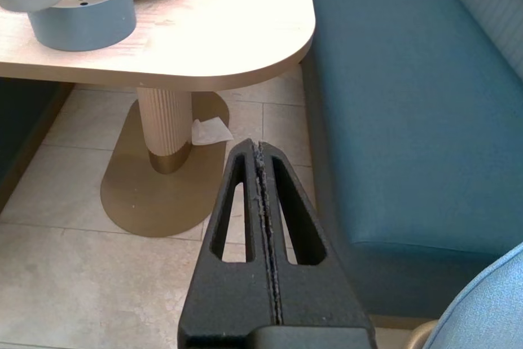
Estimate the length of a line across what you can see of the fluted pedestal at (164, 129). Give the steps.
True size: about 15.7 cm
Edges: (143, 131), (191, 128)
Apparent size = sqrt((191 - 143)^2 + (131 - 128)^2) = 48 px
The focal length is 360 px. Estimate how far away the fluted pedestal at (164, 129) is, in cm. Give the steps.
Distance = focal length * true size / apparent size = 360 * 15.7 / 48 = 117.8 cm
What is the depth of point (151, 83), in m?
0.376
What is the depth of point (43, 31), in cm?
37.7
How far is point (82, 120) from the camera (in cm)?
140.6
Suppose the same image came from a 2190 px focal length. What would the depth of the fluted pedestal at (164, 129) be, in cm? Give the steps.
Distance = focal length * true size / apparent size = 2190 * 15.7 / 48 = 716.3 cm
